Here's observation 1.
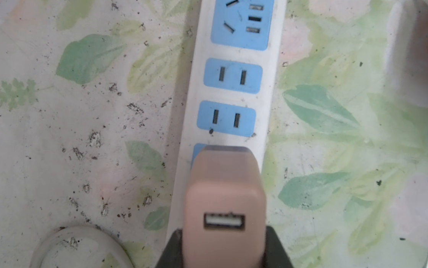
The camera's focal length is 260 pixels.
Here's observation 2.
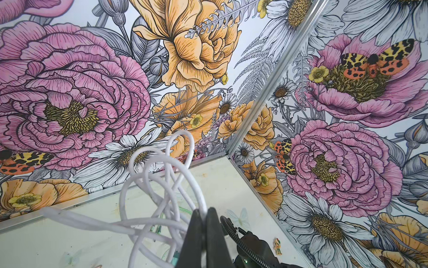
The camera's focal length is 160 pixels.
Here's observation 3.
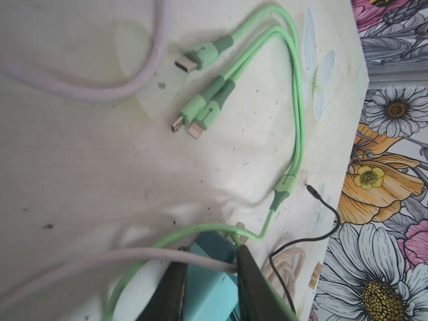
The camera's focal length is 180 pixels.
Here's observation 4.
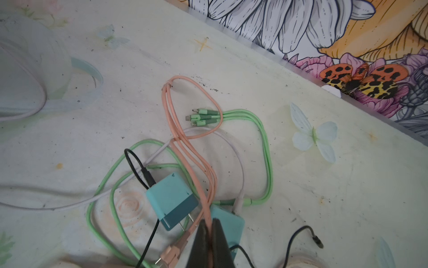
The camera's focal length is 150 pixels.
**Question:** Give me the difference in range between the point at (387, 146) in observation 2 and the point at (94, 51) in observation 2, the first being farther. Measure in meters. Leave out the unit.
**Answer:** 0.232

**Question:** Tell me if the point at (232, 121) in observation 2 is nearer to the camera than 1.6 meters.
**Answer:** Yep

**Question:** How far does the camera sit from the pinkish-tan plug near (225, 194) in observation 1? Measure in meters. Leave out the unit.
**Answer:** 0.079

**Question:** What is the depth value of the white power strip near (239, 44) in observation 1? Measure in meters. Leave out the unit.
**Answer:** 0.145

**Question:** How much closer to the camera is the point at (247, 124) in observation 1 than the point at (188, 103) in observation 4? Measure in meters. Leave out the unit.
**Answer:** 0.079

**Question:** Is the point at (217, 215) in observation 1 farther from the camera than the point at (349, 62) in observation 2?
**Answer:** Nope

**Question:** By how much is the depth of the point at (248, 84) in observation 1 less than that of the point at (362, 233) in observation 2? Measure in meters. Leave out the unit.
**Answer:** 0.462

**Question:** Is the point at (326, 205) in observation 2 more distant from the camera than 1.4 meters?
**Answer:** Nope

